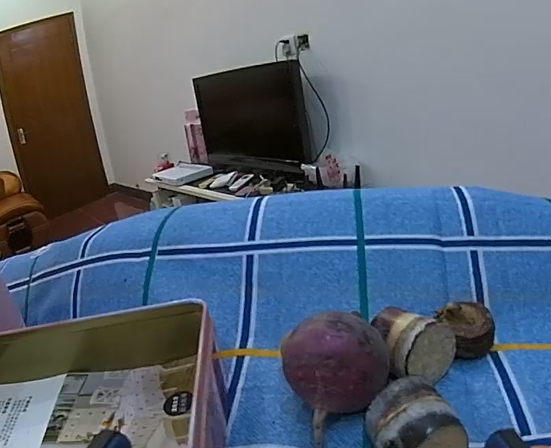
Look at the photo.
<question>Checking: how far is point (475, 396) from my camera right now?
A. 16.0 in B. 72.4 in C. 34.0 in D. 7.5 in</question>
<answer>D</answer>
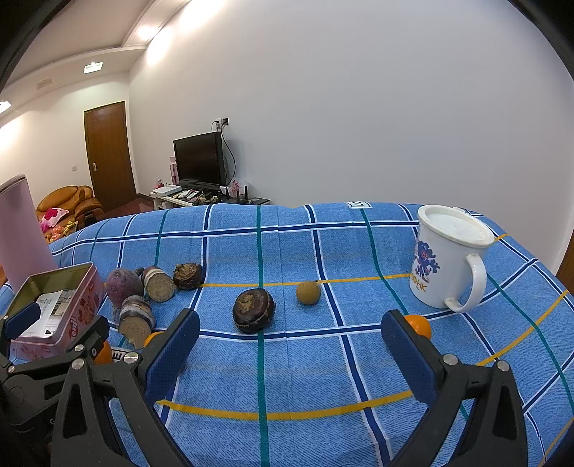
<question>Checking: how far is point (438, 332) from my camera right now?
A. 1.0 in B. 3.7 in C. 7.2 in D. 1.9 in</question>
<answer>C</answer>
